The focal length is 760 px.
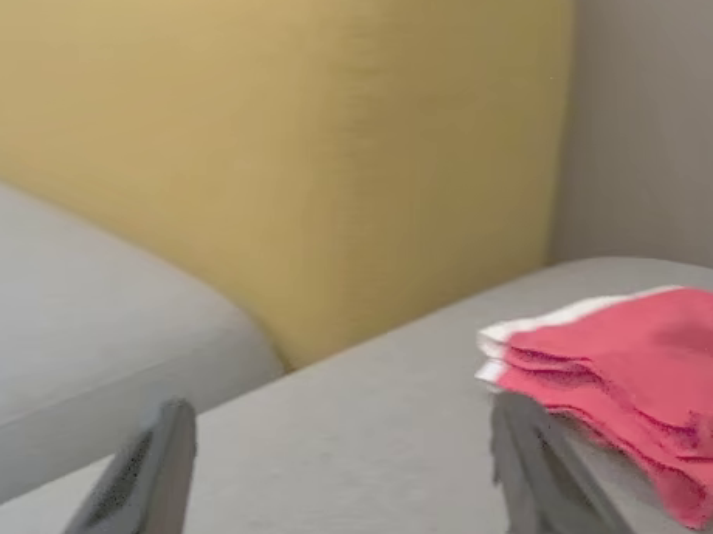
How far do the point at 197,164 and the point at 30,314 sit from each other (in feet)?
0.705

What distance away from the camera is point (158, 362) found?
556 mm

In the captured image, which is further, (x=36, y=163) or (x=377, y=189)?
(x=36, y=163)

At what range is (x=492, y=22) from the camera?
0.631 m

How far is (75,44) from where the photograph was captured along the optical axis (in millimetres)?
824

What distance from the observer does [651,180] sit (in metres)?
0.735

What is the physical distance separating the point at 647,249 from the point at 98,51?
1.917 ft

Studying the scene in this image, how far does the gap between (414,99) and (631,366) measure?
0.309 meters

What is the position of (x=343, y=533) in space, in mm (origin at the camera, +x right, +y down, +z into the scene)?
(-5, 112, 308)

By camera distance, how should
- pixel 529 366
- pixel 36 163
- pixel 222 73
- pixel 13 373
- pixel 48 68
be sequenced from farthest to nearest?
1. pixel 36 163
2. pixel 48 68
3. pixel 222 73
4. pixel 13 373
5. pixel 529 366

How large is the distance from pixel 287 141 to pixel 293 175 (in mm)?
27

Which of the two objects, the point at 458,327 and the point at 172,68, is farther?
the point at 172,68

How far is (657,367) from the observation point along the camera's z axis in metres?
0.357

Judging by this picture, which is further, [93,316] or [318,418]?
[93,316]

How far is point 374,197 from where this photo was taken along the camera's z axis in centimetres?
60.9

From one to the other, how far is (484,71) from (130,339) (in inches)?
13.89

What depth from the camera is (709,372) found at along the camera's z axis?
14.18 inches

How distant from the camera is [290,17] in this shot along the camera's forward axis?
1.911 feet

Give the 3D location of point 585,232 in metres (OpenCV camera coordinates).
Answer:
(0.235, -0.034, 0.796)

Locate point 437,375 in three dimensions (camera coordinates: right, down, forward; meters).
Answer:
(0.048, 0.064, 0.442)

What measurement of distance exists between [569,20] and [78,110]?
52.1 centimetres

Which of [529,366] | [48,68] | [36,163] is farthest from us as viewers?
[36,163]

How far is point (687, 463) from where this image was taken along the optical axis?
0.311 meters
